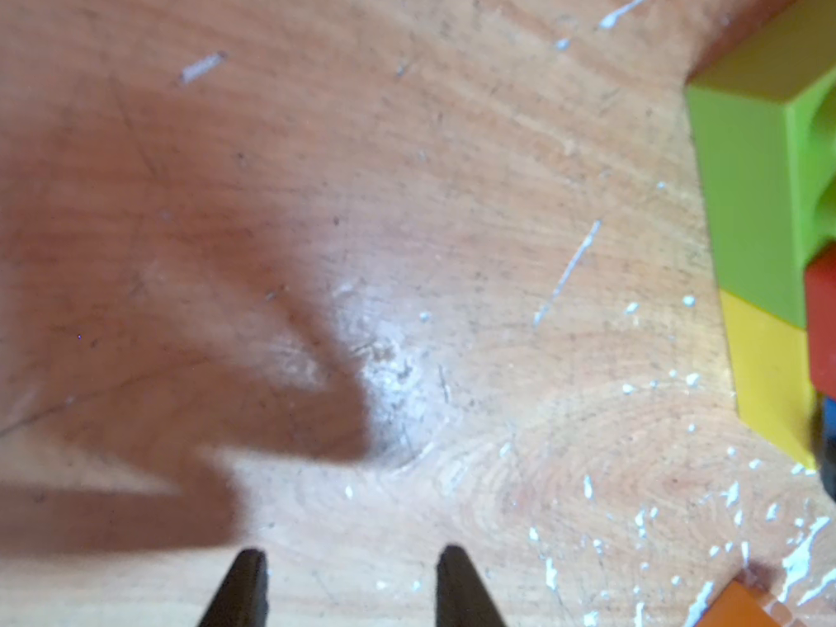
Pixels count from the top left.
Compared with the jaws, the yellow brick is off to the right.
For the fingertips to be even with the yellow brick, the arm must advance 4.1 cm.
